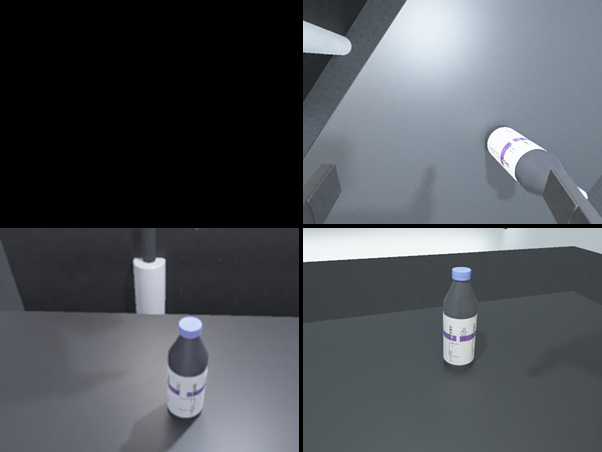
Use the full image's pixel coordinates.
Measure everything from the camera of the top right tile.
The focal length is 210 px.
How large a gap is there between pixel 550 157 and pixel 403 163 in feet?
0.775

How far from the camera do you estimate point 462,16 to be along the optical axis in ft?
1.103

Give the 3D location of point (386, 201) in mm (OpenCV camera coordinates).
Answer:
(-121, 163, 382)

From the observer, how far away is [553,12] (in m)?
0.370

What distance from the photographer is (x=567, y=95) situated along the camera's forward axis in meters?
0.417

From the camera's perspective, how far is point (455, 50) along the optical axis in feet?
1.136

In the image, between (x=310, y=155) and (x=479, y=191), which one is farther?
(x=479, y=191)

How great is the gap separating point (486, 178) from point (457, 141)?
0.103 m

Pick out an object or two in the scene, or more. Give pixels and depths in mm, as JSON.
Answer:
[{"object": "bottle", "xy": [522, 158], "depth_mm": 288}]

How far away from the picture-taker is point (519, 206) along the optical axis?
0.456 metres

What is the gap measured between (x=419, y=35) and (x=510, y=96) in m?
0.190

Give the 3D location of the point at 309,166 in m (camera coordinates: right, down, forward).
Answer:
(-0.234, 0.089, 0.336)

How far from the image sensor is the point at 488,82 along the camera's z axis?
0.373 meters

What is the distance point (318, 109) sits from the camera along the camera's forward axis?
107.6 cm

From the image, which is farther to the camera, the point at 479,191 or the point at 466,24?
the point at 479,191

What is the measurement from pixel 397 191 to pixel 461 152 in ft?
0.447

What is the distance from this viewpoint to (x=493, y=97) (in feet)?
1.254
